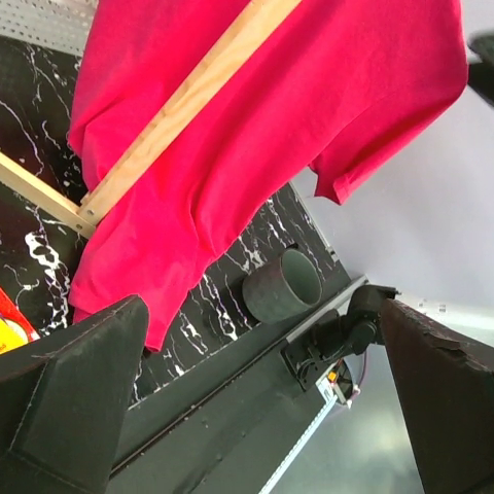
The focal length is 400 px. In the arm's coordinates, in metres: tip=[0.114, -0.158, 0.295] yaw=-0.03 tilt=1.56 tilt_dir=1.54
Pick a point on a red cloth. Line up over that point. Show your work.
Red cloth: pixel (353, 76)
Spot straight below the gripper: (4, 443)
Gap right in the image ~ 0.121 m
Gap up in the image ~ 0.343 m
Image right, in the arm's axes = (cos(yaw), sin(yaw)) = (cos(-0.03), sin(-0.03)) = (1.000, -0.030)
Image up, in the arm's axes = (-sin(yaw), cos(yaw)) = (0.030, 1.000)
Move = gap right * image right + gap up * image up = 0.121 * (1.000, -0.030) + 0.343 * (0.030, 1.000) = (0.131, 0.339) m
Target = tip + move = (0.114, -0.158) + (0.131, 0.339) = (0.245, 0.181) m
Length of the move = sqrt(0.131**2 + 0.339**2) = 0.363 m
Lined up before moving (within 0.02 m)? 0.363 >= 0.02, so no
